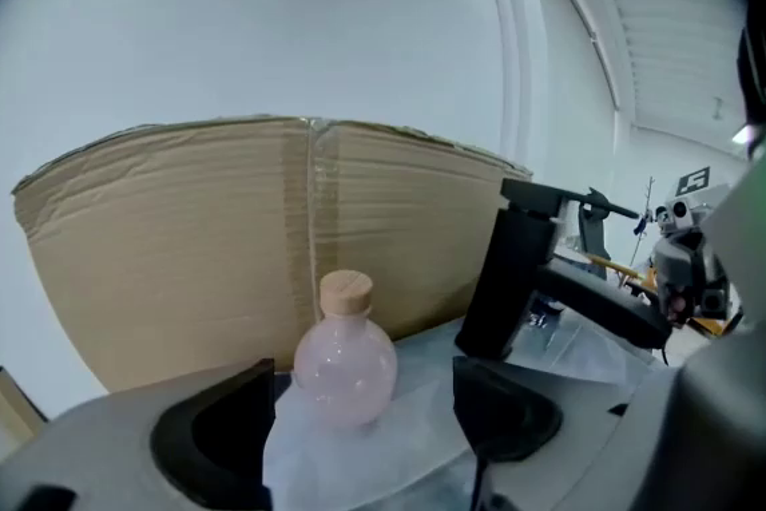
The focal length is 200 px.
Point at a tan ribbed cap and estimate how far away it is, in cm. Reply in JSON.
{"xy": [346, 289], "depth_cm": 10.7}
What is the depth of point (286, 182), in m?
0.131
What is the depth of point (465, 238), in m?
0.221
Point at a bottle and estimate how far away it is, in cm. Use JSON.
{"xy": [346, 356], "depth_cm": 10.9}
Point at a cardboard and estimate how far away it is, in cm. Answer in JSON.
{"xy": [183, 246], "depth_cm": 11.5}
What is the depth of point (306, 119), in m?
0.122
